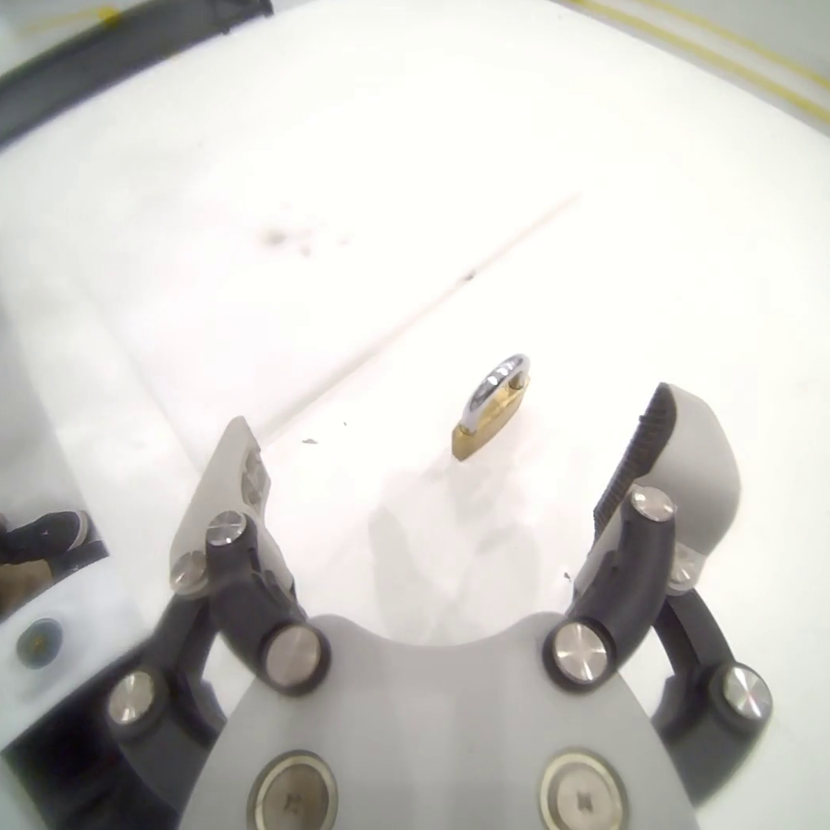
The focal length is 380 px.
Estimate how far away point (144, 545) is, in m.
0.181
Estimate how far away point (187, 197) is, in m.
0.270
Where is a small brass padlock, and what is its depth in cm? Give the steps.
Position in the image: (492, 415)
Endpoints: (453, 455), (528, 358)
Size in pixels = sqrt((528 - 453)^2 + (455 - 358)^2) = 123 px
Real size: about 6.0 cm
Distance = focal length * real size / size in pixels = 380 * 6.0 / 123 = 18.5 cm
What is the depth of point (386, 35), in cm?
35.7
